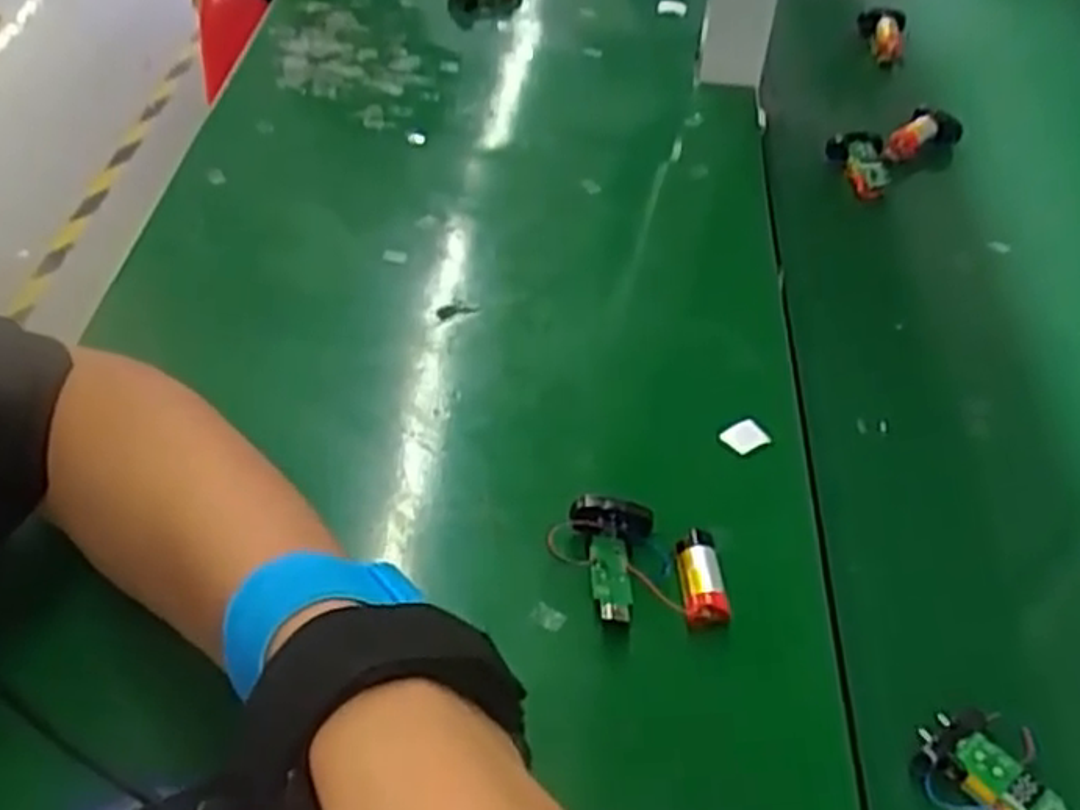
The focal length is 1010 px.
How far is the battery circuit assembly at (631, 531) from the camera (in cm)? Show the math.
Endpoints: (550, 554), (719, 555)
True size: about 6.6 cm
Size in the image = sqrt((719 - 550)^2 + (555 - 554)^2) = 169 px
Distance from the camera = focal length * true size / size in the image = 1010 * 6.6 / 169 = 39.4 cm
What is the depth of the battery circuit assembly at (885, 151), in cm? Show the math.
Endpoints: (852, 191), (959, 120)
True size: about 8.0 cm
Size in the image = sqrt((959 - 852)^2 + (191 - 120)^2) = 128 px
Distance from the camera = focal length * true size / size in the image = 1010 * 8.0 / 128 = 63.1 cm
